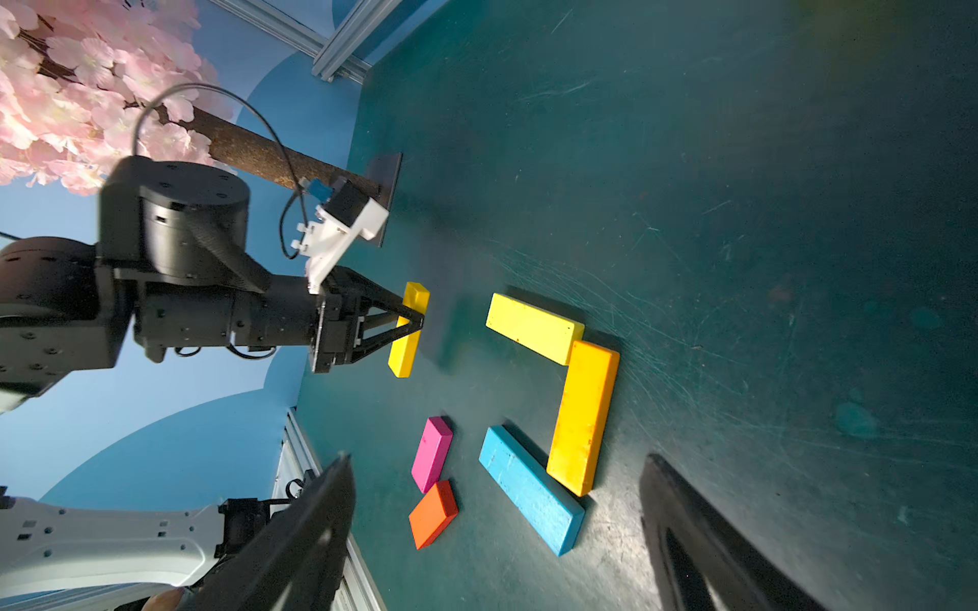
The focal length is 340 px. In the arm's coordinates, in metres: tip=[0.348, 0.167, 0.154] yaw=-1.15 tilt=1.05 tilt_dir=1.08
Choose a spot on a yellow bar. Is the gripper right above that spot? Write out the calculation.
Yellow bar: at (592, 370)
Where the gripper would land: (680, 449)
Error right in the picture ≈ -0.043 m
Error up in the picture ≈ 0.042 m
Picture right, in the arm's axes = (cos(yaw), sin(yaw)) = (cos(-1.15), sin(-1.15)) = (0.408, -0.913)
Picture up, in the arm's axes = (-sin(yaw), cos(yaw)) = (0.913, 0.408)
Move = error right × picture right + error up × picture up = -0.043 × (0.408, -0.913) + 0.042 × (0.913, 0.408) = (0.021, 0.056) m
Target = tip + move = (0.348, 0.167) + (0.021, 0.056) = (0.369, 0.223) m
Distance to move = √(0.021² + 0.056²) = 0.060 m
Lined up (within 0.02 m)? 0.060 ≥ 0.02, so no
